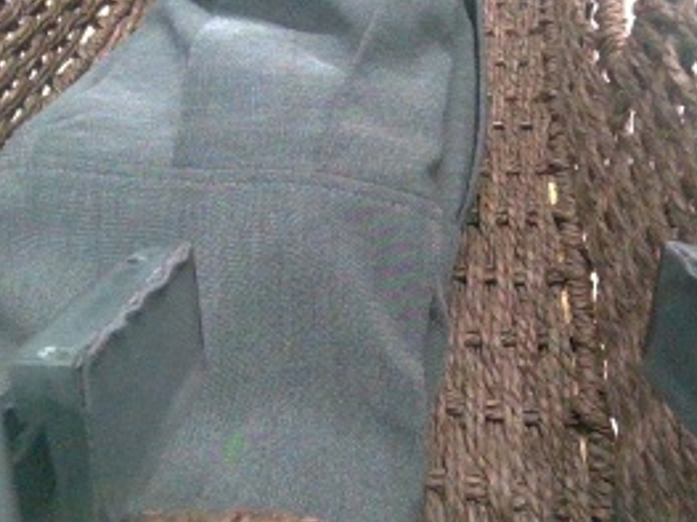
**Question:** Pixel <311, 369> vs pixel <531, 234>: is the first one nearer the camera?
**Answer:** yes

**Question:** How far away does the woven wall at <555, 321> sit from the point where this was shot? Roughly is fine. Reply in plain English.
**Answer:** Judging by eye, the woven wall at <555, 321> is 207 mm from the camera.

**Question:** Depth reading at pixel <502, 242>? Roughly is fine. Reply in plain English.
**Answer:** The estimated depth of pixel <502, 242> from the camera is 229 mm.

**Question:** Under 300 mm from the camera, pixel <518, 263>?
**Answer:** yes

